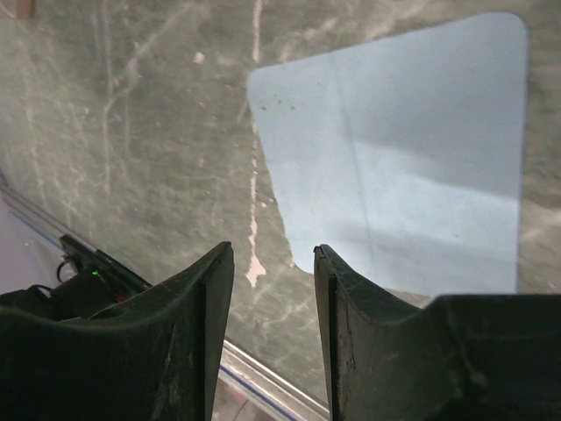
The surface at <313, 328> is less than 10 centimetres from camera, true?
1: No
2: Yes
Answer: 1: No
From where the camera sits, does the surface at <255, 269> lie nearer than the surface at <342, 270>?
1: No
2: Yes
Answer: 1: No
Tell me which of the surface at <116, 260> and the surface at <302, 336> sits nearer to the lens.
1: the surface at <302, 336>
2: the surface at <116, 260>
Answer: 1: the surface at <302, 336>
Work out how much farther the surface at <39, 103> lies from the camera than the surface at <198, 296> does.
1: 14.3 centimetres
2: 50.3 centimetres
3: 94.4 centimetres
4: 26.8 centimetres
Answer: 4: 26.8 centimetres
Find the real distance, not the image one, between the surface at <342, 270> and the surface at <39, 103>.
1: 26.8 centimetres
2: 85.6 centimetres
3: 39.4 centimetres
4: 58.1 centimetres
Answer: 3: 39.4 centimetres
How far apart, point to point, are the surface at <313, 328> and the surface at <255, 269>?
1: 13.0 centimetres
2: 50.3 centimetres
3: 25.6 centimetres
4: 6.6 centimetres
Answer: 4: 6.6 centimetres
